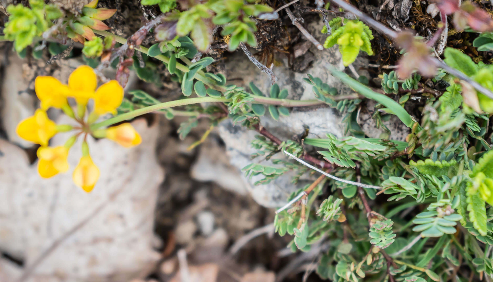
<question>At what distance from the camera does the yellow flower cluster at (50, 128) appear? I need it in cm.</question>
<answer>6.5 centimetres</answer>
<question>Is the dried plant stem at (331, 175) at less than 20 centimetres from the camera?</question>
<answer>Yes</answer>
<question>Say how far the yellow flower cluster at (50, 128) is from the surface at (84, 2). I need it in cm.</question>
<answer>3.1 centimetres</answer>
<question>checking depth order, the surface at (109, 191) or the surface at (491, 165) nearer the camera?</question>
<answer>The surface at (491, 165)</answer>
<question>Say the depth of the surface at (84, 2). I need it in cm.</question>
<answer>7.6 centimetres</answer>
